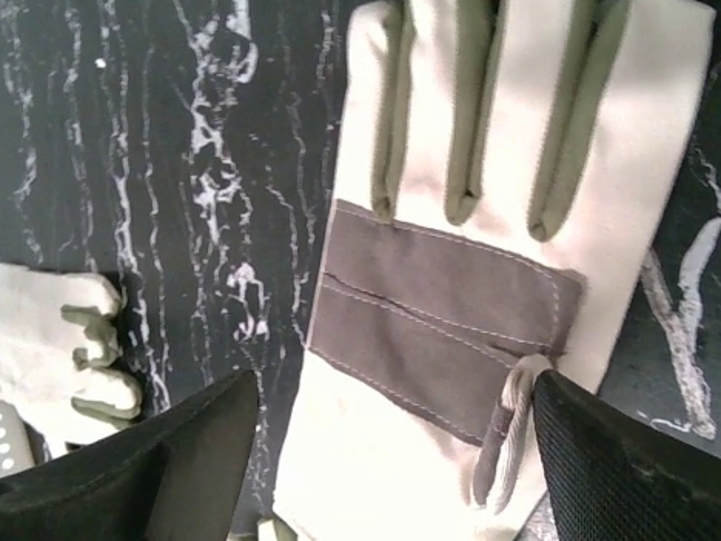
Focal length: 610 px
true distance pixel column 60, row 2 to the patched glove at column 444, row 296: 0.37m
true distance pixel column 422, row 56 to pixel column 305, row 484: 0.20m
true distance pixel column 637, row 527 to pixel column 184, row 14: 0.34m
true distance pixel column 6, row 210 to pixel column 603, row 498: 0.59m
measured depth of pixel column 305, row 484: 0.29m
